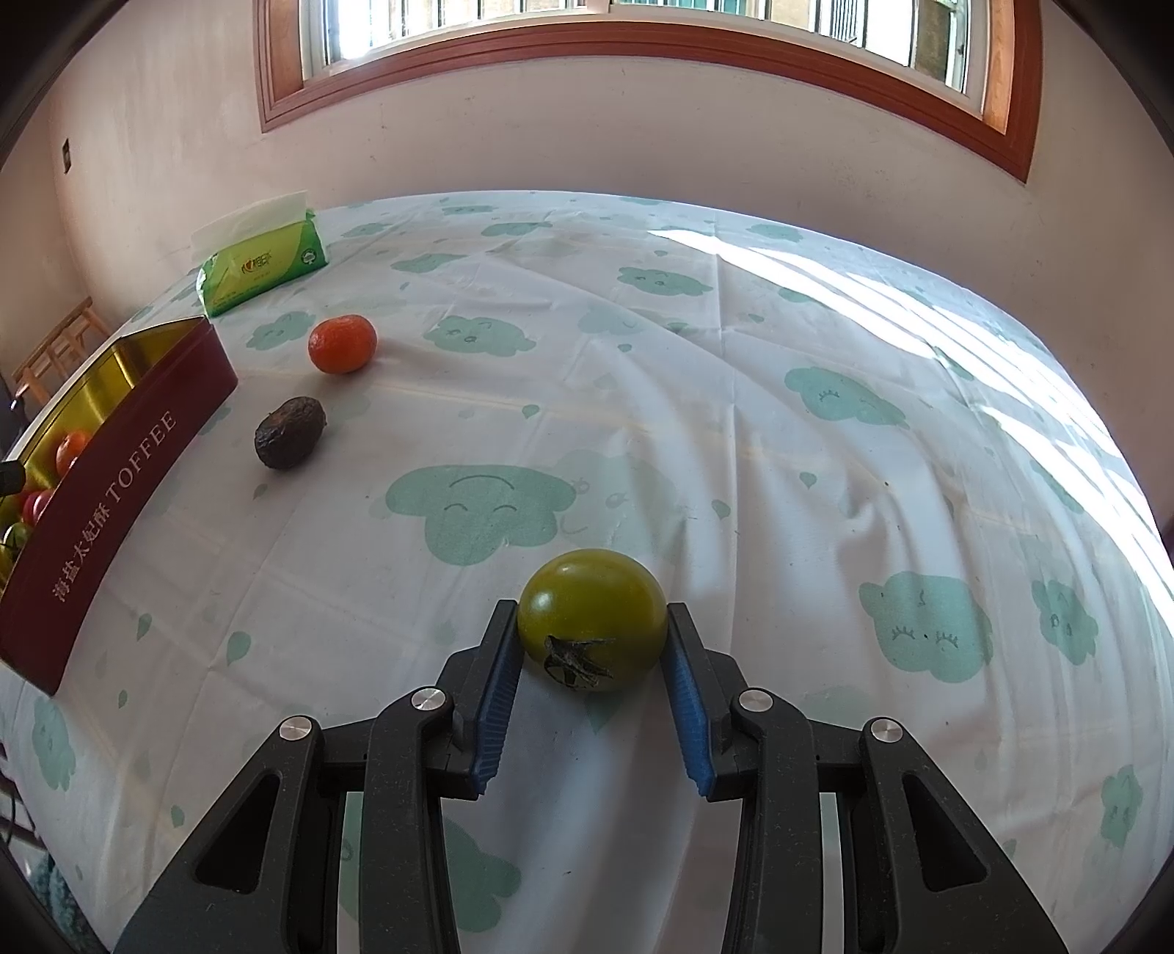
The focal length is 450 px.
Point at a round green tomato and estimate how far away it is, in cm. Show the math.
Pixel: (593, 617)
Edge pixels: (517, 620), (666, 620)
Size in the image = 666 - 517 = 149 px
Real size ≈ 3.6 cm
Depth = focal length * real size / size in the image = 450 * 3.6 / 149 = 10.9 cm
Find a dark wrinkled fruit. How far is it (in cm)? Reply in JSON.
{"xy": [287, 435], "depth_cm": 15.4}
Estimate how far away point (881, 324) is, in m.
0.271
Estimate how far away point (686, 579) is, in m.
0.138
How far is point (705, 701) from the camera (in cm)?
7.8
